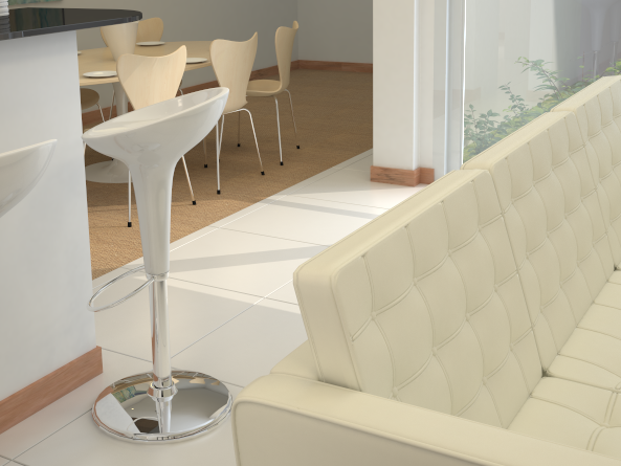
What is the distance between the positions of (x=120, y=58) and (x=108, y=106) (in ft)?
10.6

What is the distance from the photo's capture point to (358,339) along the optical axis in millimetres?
1528

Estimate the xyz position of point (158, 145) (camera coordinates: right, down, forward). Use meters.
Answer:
(-0.42, -0.24, 2.55)

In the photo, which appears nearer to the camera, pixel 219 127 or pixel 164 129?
pixel 164 129

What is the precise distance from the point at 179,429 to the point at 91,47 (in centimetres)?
522

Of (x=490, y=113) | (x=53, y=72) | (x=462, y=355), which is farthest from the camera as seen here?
(x=490, y=113)

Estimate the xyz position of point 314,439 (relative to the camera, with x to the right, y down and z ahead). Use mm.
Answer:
(5, 309, 1448)

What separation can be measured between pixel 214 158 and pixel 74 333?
3292 millimetres

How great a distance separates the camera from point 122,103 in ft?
19.0

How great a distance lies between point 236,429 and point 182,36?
7.31 m

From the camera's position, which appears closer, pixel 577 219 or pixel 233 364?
pixel 577 219

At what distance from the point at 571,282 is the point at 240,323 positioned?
1.48m

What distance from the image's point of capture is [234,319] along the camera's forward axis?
12.0ft

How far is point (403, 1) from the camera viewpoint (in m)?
5.20

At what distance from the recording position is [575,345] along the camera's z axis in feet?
7.76

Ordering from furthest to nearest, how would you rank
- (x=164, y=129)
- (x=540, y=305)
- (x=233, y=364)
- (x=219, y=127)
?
1. (x=219, y=127)
2. (x=233, y=364)
3. (x=164, y=129)
4. (x=540, y=305)

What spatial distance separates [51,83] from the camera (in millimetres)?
2798

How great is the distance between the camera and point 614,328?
2.47 metres

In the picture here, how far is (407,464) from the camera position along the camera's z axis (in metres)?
1.38

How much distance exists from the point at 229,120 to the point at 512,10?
119 inches

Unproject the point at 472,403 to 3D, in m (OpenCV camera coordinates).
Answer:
(0.31, 0.33, 1.87)

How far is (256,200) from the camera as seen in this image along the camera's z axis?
527cm

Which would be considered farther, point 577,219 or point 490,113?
point 490,113
